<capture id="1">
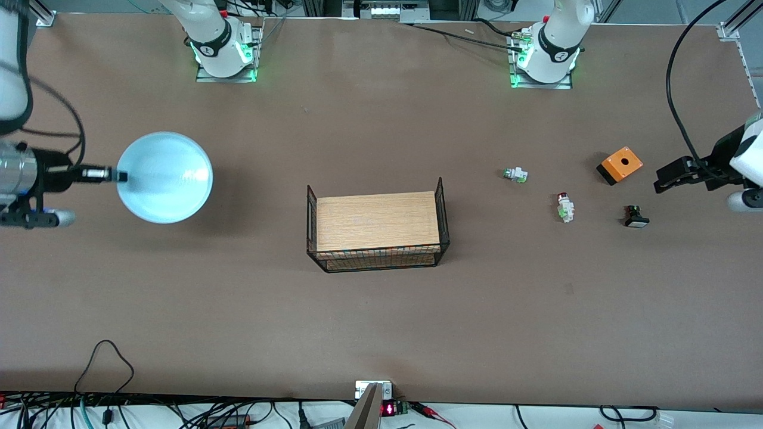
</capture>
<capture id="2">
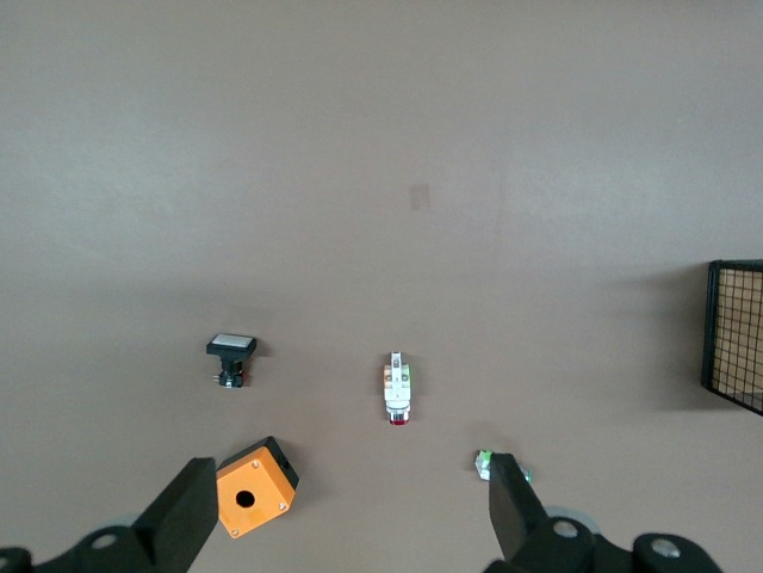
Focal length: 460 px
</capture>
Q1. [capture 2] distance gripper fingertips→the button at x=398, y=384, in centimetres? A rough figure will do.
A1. 37 cm.

